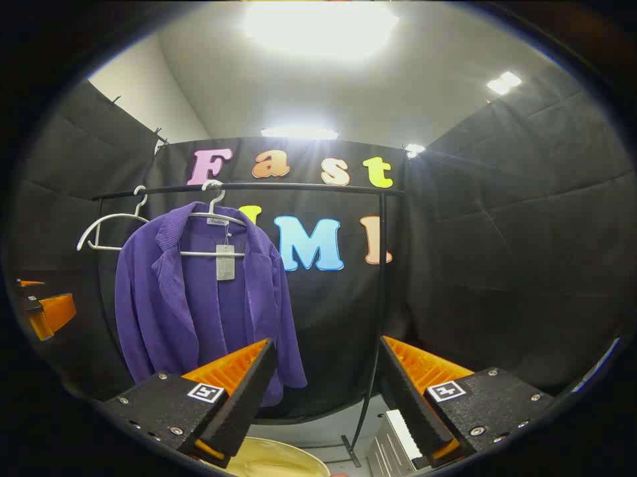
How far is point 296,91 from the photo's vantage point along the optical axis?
1.872 metres

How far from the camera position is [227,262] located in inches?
18.82

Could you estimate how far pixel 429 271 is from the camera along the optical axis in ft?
3.056

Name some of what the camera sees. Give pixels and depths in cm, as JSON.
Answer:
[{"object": "paper tag", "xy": [224, 263], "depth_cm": 47.1}]

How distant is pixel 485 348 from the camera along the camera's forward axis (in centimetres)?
49.7

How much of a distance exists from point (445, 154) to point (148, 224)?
127.4 cm

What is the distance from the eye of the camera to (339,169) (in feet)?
4.119

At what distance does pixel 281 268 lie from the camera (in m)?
0.577

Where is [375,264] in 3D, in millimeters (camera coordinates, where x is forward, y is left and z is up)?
(1073, -295, -151)

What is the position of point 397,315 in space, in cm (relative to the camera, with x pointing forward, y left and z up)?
(103.2, -42.5, -47.7)

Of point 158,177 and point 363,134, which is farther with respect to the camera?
point 363,134

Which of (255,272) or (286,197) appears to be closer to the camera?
(255,272)

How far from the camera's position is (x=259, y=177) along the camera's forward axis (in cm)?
117.1

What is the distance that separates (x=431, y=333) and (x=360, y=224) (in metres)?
0.745

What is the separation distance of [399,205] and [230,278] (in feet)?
3.513

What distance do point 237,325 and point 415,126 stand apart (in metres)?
3.169

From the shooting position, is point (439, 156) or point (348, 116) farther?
point (348, 116)

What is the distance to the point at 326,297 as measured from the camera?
3.259 feet
